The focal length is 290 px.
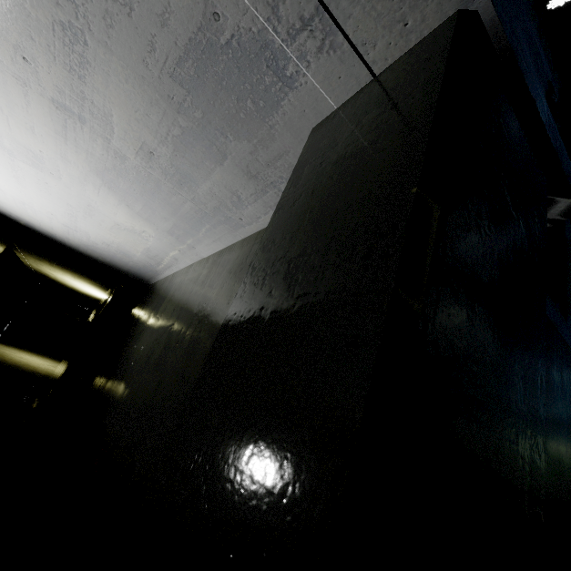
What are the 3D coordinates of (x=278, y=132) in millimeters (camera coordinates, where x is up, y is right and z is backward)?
(1075, -55, -2028)

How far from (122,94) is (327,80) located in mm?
1633

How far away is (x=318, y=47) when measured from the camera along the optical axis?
1.48 m

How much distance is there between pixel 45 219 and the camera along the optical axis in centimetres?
590

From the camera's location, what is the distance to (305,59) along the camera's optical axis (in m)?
1.55

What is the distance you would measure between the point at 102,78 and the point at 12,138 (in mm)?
2276

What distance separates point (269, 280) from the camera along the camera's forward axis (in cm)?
124

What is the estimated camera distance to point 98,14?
1715 mm

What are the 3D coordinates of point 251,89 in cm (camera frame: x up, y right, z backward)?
(123, -21, -181)

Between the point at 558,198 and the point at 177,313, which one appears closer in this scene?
the point at 558,198

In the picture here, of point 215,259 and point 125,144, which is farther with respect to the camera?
point 215,259

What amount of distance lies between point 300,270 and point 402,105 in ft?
2.52

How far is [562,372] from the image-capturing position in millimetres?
2926

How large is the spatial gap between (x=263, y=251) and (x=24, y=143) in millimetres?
3882

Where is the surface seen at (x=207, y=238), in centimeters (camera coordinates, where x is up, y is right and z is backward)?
(66, -108, -397)

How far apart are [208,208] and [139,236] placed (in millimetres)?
2209

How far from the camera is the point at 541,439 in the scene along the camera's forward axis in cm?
106

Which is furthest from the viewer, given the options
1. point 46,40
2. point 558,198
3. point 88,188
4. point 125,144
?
point 88,188

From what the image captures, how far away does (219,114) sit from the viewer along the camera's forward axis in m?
2.06

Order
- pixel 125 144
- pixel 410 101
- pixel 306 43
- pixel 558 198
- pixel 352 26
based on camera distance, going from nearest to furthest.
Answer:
1. pixel 410 101
2. pixel 352 26
3. pixel 306 43
4. pixel 558 198
5. pixel 125 144

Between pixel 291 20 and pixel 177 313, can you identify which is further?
pixel 177 313

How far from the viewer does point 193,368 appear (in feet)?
8.82

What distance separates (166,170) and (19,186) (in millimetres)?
3667
